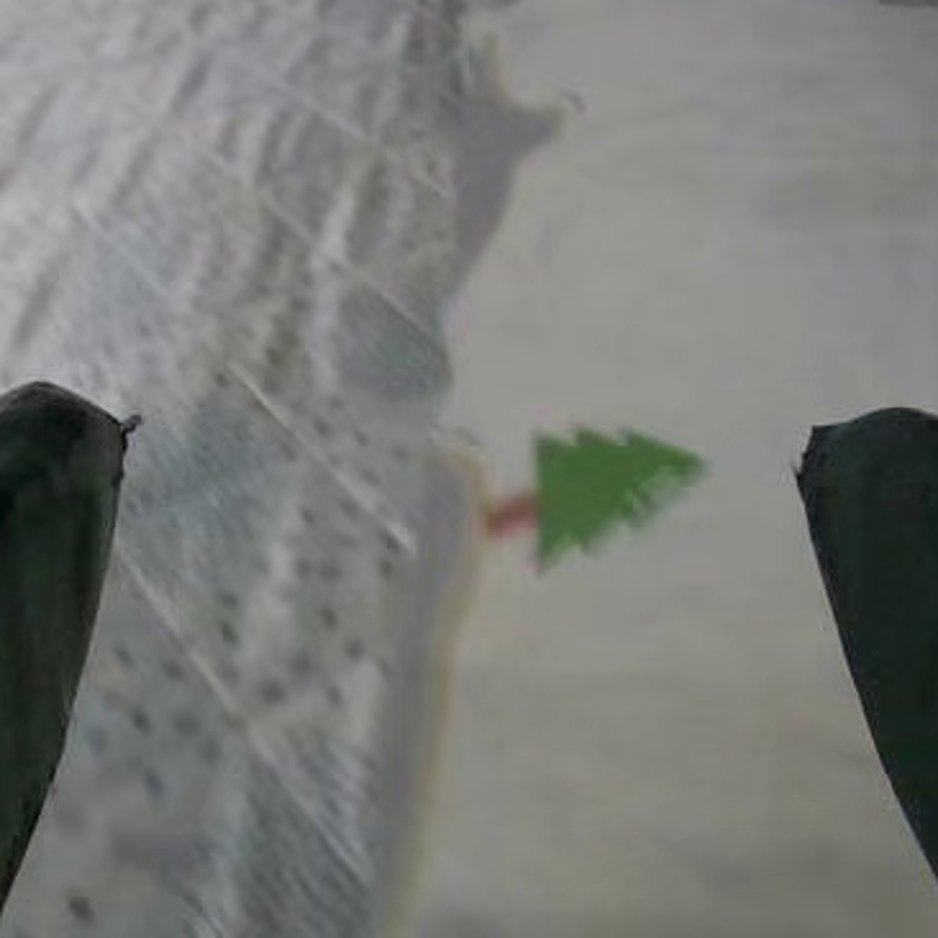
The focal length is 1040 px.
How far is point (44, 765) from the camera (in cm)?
8.3
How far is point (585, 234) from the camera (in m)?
0.342
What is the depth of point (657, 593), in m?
0.241
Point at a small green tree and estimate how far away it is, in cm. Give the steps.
Position in the image: (595, 483)
Endpoints: (536, 499), (672, 499)
Span in pixels = 672 - 536 = 136 px
Actual span ≈ 3.6 cm
Depth = focal length × actual span / span in pixels = 1040 × 3.6 / 136 = 27.5 cm
